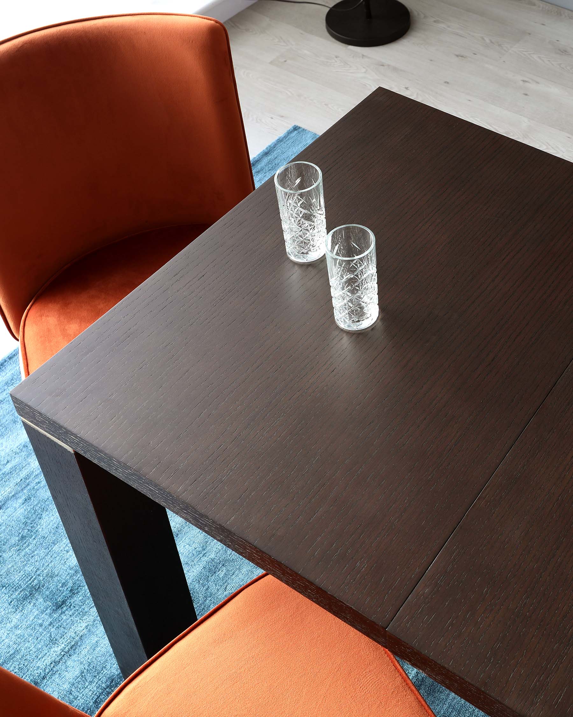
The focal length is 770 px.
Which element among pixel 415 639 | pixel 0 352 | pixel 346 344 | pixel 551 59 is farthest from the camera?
pixel 551 59

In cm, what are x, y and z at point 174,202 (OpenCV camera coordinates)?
(-24, -34, 166)

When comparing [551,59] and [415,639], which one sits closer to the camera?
[415,639]

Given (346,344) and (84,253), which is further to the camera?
(84,253)

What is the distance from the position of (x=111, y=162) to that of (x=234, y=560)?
2.85 ft

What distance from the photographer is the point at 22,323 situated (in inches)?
60.9

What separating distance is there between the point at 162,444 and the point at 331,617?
34 cm

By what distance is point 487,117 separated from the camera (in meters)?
2.71

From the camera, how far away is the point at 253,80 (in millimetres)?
2961

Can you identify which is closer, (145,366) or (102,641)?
(145,366)

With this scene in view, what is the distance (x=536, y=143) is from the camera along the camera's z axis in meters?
2.59

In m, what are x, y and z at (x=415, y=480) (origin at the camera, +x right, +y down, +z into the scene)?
(0.15, 0.14, 0.88)

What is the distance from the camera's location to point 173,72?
4.85 ft

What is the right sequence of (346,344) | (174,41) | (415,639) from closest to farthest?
(415,639)
(346,344)
(174,41)

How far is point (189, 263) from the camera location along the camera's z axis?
45.8 inches

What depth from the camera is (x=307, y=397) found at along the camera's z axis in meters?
0.97

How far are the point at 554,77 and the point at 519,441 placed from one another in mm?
2357

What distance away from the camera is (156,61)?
4.83 feet

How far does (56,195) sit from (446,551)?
1.09 metres

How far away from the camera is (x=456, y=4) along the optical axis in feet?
10.6

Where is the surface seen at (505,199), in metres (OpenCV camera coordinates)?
(0.34, -0.25, 1.20)

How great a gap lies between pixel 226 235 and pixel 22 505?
93 centimetres

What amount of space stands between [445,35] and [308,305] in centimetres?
242
